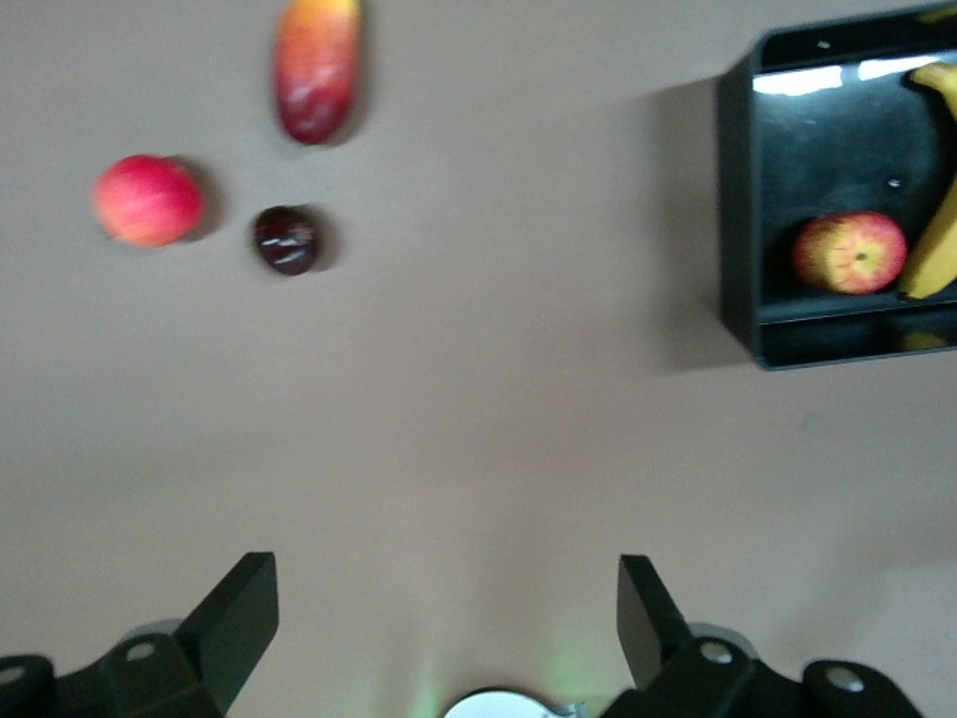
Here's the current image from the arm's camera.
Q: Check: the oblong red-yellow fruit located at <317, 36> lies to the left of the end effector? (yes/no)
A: Yes.
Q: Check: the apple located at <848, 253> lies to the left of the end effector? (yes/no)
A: No.
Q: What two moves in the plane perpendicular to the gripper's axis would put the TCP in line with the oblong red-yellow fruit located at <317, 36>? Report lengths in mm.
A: 117mm left, 288mm up.
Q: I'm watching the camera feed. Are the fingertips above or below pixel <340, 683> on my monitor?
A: Above.
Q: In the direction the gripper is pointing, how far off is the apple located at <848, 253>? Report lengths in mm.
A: 305mm.
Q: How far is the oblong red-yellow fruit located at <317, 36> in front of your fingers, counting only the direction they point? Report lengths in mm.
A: 302mm.
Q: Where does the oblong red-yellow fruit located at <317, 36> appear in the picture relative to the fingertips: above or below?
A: Above.
